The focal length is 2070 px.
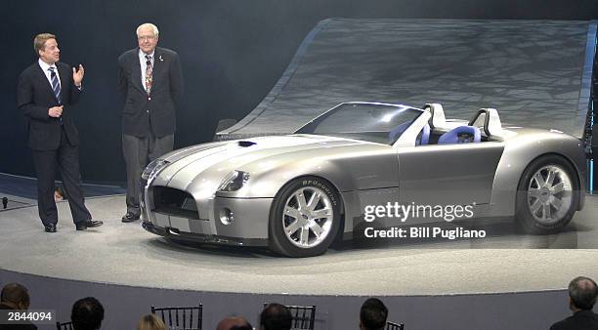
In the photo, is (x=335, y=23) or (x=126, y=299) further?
(x=335, y=23)

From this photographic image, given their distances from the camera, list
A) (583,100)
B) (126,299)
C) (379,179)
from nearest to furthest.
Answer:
1. (126,299)
2. (379,179)
3. (583,100)

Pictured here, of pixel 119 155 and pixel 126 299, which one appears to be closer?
pixel 126 299

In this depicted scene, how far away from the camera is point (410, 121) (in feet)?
51.2

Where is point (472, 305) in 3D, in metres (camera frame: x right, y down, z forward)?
(1.02, 0.83, 12.21)

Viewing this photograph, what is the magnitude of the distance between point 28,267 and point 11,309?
459 cm

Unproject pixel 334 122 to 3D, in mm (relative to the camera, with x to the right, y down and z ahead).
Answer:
(285, -339, 16533)

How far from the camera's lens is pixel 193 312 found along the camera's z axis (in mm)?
12533

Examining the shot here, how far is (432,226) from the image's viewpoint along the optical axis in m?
15.3

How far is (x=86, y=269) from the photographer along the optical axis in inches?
538

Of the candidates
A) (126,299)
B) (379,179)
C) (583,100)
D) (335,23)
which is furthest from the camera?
(335,23)

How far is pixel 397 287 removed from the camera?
42.0ft

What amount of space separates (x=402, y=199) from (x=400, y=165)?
0.81 ft

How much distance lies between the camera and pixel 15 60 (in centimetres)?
2841

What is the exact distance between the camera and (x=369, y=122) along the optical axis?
16.0 meters

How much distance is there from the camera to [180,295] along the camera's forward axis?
12328 mm

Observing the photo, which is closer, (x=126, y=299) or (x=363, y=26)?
(x=126, y=299)

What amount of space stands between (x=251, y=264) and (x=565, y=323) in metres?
5.06

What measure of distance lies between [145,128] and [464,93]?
1146cm

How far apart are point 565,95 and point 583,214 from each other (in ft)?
33.0

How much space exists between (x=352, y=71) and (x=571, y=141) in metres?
14.8

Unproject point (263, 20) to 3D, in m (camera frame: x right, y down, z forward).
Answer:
(-0.55, -2.22, 31.98)

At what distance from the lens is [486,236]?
50.9 feet
